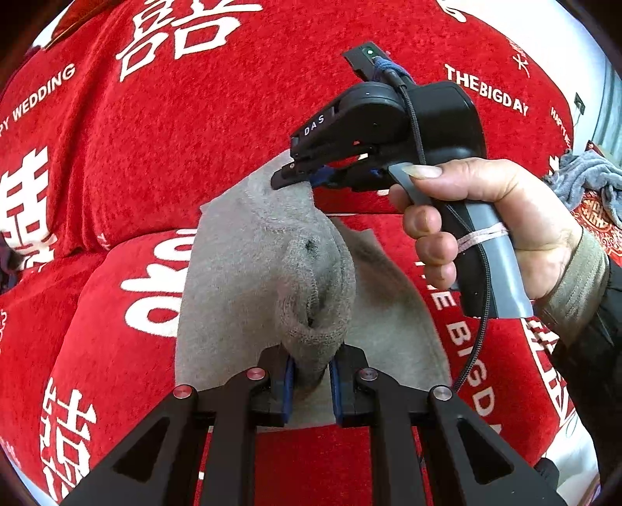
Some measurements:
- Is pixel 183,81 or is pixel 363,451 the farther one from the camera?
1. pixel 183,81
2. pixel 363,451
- 1. pixel 183,81
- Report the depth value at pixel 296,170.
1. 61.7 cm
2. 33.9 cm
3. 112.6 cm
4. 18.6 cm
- 4. 18.6 cm
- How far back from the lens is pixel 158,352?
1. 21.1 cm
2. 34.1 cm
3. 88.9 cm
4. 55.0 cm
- 1. 21.1 cm
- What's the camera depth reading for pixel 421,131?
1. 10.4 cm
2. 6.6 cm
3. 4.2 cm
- 1. 10.4 cm
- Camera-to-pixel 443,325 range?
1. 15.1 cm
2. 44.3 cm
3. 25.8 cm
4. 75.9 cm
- 3. 25.8 cm
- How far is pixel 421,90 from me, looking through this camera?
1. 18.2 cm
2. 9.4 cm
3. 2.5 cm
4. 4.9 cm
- 2. 9.4 cm
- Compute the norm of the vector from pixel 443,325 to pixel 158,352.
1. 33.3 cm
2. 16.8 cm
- 1. 33.3 cm
